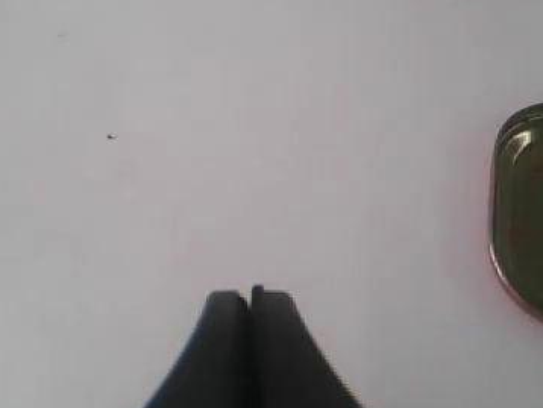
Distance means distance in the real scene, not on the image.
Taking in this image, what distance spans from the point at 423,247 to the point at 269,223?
0.05 metres

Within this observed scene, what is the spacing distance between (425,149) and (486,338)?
69 mm

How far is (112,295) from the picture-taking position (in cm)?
24.4

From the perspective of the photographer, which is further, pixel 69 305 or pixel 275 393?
pixel 69 305

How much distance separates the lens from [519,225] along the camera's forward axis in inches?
10.29

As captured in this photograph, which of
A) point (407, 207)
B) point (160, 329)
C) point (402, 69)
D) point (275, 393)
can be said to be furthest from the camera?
point (402, 69)

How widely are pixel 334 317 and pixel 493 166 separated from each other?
81 millimetres

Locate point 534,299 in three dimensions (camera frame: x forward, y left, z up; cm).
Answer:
(24.8, -8.4, -3.0)

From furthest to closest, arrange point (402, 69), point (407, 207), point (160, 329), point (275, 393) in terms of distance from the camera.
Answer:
point (402, 69) → point (407, 207) → point (160, 329) → point (275, 393)

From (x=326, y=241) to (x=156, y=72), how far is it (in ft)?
0.30

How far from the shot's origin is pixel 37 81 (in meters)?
0.28

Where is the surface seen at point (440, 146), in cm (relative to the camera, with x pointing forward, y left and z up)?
(27.4, -6.1, 2.1)

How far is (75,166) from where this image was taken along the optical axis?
0.26 metres

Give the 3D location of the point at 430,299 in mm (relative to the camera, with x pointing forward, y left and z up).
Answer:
(250, -51, -31)

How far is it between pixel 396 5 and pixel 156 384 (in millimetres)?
174

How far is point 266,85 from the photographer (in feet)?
0.92

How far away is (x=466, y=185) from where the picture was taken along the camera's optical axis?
268 millimetres

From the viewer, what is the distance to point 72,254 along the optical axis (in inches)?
9.81

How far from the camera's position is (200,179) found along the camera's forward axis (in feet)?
0.86

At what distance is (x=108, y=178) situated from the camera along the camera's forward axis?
0.858ft

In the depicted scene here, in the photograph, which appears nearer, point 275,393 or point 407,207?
point 275,393

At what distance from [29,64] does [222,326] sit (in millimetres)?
209
